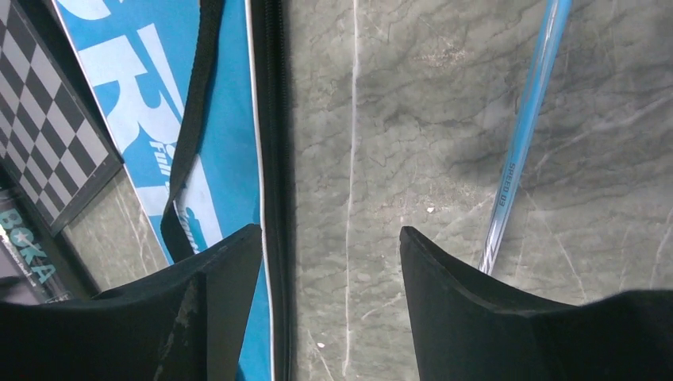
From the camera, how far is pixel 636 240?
140 millimetres

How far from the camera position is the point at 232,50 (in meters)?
0.20

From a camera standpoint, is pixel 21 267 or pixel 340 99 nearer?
pixel 340 99

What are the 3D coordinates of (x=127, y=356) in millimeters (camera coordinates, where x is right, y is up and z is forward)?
(-38, -30, 60)

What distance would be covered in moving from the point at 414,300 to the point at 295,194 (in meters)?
0.13

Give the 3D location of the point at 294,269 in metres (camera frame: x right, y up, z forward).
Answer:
(-0.037, -0.062, 0.265)

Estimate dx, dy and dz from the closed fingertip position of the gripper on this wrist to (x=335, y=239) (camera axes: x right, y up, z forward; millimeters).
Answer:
(1, -15, 80)

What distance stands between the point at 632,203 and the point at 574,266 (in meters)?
0.04

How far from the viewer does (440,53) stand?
151 millimetres

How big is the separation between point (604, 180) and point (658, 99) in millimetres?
34

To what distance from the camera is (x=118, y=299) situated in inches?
2.69

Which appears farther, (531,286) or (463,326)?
(531,286)

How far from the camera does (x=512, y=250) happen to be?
0.557 feet

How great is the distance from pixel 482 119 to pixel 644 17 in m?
0.06

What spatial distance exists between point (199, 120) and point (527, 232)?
21.1 centimetres

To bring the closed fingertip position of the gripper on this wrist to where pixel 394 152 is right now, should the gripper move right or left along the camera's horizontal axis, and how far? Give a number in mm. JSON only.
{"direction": "right", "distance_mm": 33}

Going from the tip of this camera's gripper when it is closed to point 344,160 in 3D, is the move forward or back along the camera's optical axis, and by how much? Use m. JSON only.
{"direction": "forward", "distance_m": 0.051}

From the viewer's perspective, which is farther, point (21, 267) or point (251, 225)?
point (21, 267)

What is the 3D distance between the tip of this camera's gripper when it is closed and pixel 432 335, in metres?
0.07

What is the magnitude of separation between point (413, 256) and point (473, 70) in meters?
0.08

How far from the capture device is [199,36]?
0.664ft

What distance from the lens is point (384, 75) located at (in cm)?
16.8

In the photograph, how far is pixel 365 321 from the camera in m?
0.25

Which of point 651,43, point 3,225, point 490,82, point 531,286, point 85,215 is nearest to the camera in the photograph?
point 651,43

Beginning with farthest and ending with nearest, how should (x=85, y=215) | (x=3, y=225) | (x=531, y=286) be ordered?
(x=3, y=225), (x=85, y=215), (x=531, y=286)

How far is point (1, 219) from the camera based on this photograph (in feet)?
1.58

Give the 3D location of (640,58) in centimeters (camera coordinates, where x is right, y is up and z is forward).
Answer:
(10.3, 4.5, 11.8)
